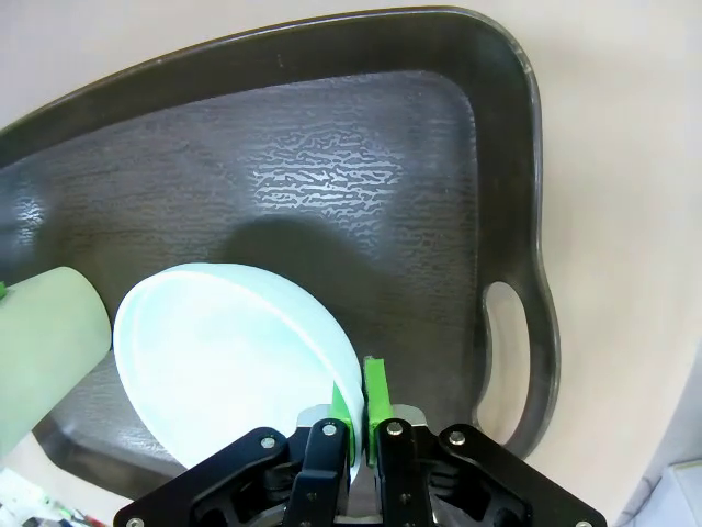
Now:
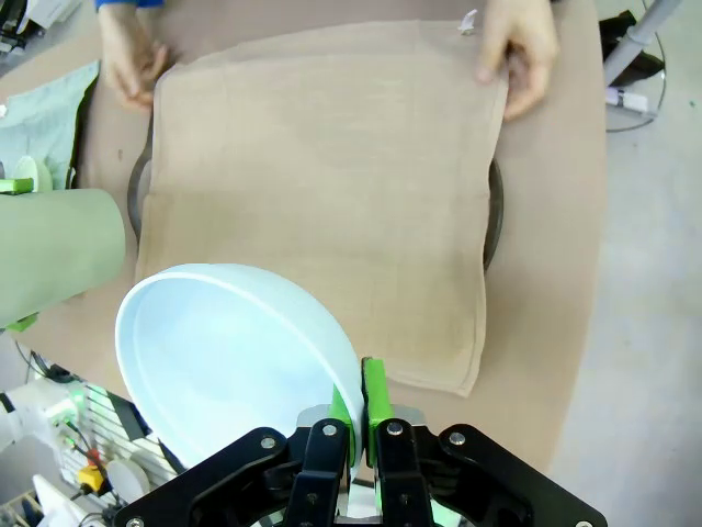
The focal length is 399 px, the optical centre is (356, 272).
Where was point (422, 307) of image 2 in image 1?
hidden
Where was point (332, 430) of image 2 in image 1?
on the gripper
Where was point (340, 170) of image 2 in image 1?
hidden
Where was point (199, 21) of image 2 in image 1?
out of view
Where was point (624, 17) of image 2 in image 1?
out of view
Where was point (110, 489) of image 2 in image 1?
out of view
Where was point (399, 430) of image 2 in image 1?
on the gripper
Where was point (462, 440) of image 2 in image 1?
on the gripper
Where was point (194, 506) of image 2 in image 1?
on the gripper
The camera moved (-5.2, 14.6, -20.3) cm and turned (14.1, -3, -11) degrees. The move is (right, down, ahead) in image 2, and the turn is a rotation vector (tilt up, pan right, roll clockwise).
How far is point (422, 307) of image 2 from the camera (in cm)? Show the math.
Match in image 1: hidden, so can't triangulate
Estimated depth: about 37.1 cm
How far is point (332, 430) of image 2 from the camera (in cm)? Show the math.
Match in image 1: it moves with the camera, so can't triangulate
Estimated depth: about 10.5 cm
